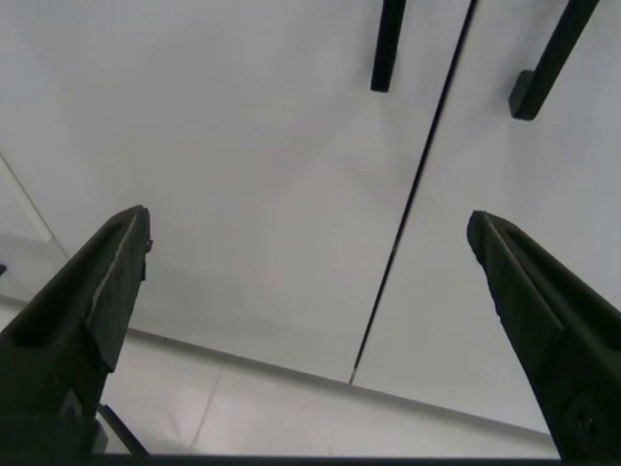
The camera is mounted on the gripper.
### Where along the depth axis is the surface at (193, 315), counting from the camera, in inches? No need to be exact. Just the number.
23

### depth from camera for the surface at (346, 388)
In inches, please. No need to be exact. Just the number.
28

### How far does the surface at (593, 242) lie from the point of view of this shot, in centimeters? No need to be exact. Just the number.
34

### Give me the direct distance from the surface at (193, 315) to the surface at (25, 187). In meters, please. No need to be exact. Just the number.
0.26

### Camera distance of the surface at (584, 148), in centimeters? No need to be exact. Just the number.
29

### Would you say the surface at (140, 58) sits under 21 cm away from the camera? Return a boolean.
false

